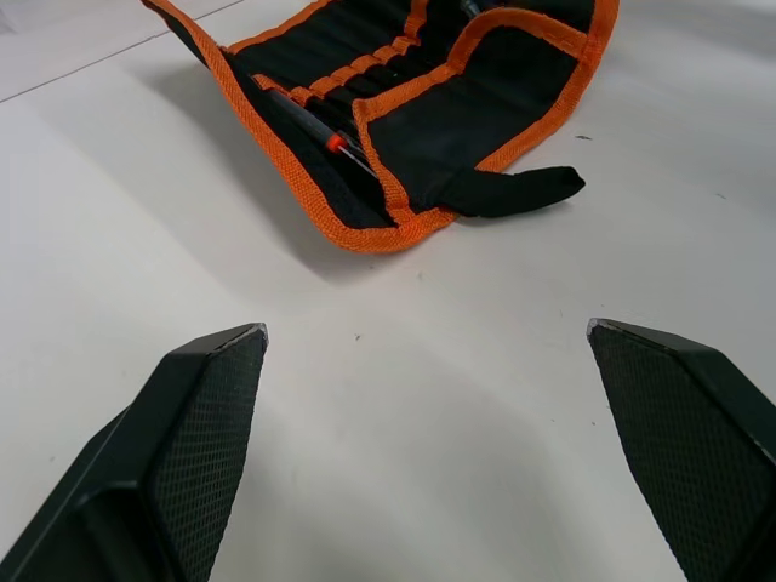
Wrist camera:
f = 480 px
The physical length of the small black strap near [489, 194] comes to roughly 5.6 centimeters.
